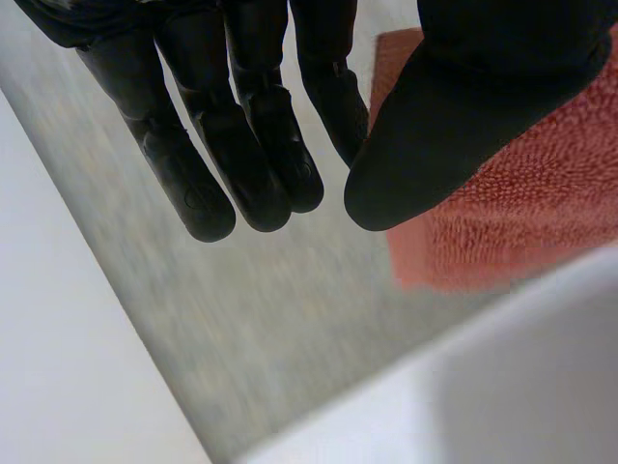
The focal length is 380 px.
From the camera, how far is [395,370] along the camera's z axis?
598 mm

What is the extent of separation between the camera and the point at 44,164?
60.1 centimetres

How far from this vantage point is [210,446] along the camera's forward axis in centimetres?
59.5

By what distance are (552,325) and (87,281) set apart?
2.067 ft

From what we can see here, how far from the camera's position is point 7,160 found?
21.23 inches

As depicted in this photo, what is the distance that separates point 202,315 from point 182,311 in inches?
1.29

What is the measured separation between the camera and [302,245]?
60.9cm

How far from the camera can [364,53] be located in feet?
2.04

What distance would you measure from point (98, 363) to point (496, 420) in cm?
46.0

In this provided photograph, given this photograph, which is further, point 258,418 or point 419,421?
point 258,418

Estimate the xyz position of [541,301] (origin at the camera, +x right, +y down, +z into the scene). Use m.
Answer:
(0.336, 0.096, 0.546)

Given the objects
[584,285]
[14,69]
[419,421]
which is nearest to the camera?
[419,421]

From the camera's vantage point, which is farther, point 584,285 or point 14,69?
point 14,69

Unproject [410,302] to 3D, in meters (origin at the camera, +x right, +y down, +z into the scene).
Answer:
(0.163, 0.108, 0.611)

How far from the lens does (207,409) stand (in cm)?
59.9

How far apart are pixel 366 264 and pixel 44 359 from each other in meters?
0.44

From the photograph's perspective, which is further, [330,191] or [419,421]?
[330,191]

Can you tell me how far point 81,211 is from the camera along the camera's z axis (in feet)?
1.97

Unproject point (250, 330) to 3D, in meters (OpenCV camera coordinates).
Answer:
(-0.094, 0.151, 0.603)

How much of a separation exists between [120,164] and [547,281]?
70.3cm

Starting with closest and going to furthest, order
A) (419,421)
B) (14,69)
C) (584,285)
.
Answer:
(419,421) < (584,285) < (14,69)

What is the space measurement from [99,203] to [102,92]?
0.591 feet

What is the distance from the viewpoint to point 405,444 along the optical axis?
1.339 feet
